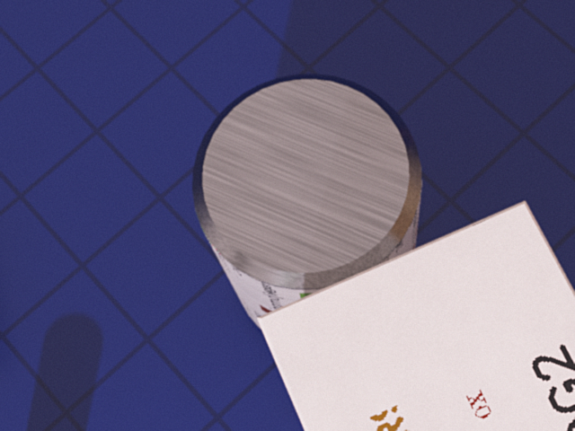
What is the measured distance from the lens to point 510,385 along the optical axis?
0.771ft

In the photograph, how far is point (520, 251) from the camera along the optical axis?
24.5 centimetres

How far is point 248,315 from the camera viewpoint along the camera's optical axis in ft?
1.404

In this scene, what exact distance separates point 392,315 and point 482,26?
0.826 feet

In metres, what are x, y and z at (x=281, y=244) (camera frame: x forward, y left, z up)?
(0.321, 0.002, -0.009)

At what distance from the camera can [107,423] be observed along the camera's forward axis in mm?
419

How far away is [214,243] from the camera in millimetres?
327

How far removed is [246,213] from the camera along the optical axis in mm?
325

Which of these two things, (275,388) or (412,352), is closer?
(412,352)

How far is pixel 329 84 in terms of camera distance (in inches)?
13.27

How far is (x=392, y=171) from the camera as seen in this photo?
1.068ft

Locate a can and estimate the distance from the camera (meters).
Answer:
(305, 188), 0.326 meters

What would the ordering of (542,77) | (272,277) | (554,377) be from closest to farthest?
(554,377), (272,277), (542,77)

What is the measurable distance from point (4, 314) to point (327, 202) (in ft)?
0.592

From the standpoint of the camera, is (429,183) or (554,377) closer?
(554,377)

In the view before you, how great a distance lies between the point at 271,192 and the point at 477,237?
0.095 meters

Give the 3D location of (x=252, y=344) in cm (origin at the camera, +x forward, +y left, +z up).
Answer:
(42.4, 1.4, -5.3)

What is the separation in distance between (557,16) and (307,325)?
27.0 centimetres
